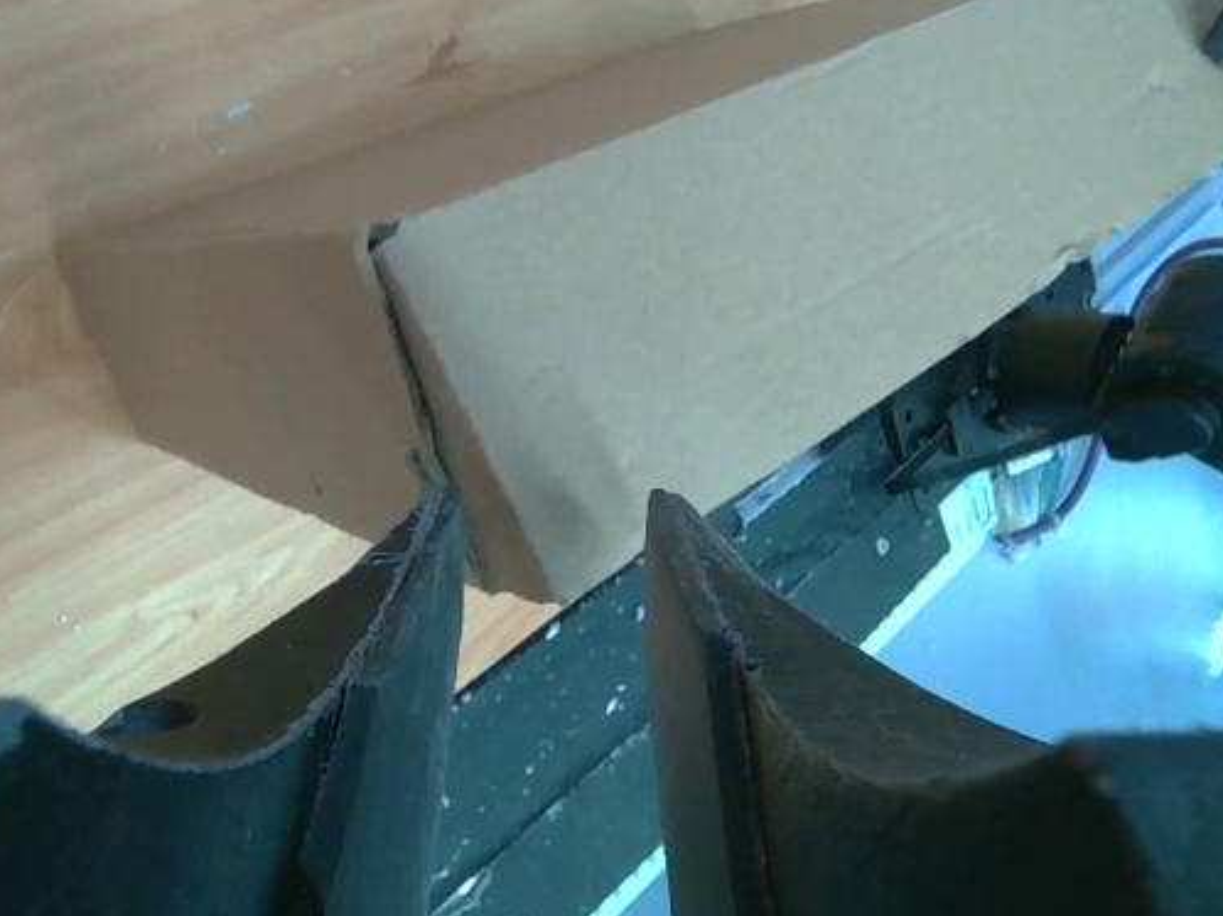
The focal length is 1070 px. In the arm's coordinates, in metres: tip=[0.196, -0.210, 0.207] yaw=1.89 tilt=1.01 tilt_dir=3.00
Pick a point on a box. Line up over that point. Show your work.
Box: at (779, 251)
Spot straight below the gripper: (551, 507)
Offset right in the picture: about 0.051 m
Offset up in the picture: about 0.040 m
Picture right, in the arm's axes = (cos(yaw), sin(yaw)) = (cos(1.89), sin(1.89)) = (-0.314, 0.949)
Picture up, in the arm's axes = (-sin(yaw), cos(yaw)) = (-0.949, -0.314)
Move = offset right * picture right + offset up * picture up = 0.051 * (-0.314, 0.949) + 0.040 * (-0.949, -0.314) = (-0.054, 0.036) m
Target = tip + move = (0.196, -0.210) + (-0.054, 0.036) = (0.142, -0.174) m
Length of the move = sqrt((-0.054)^2 + 0.036^2) = 0.065 m
Lined up to begin with (within 0.02 m)? 0.065 >= 0.02, so no
